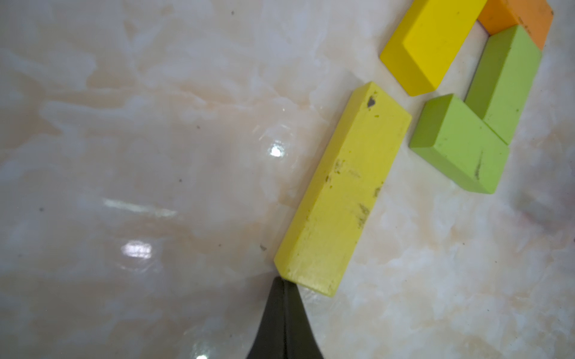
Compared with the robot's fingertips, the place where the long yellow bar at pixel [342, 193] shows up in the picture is higher.
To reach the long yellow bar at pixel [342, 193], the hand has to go right.
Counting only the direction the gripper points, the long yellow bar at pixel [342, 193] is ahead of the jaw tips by 0.012 m.
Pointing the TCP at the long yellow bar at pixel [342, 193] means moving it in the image up.
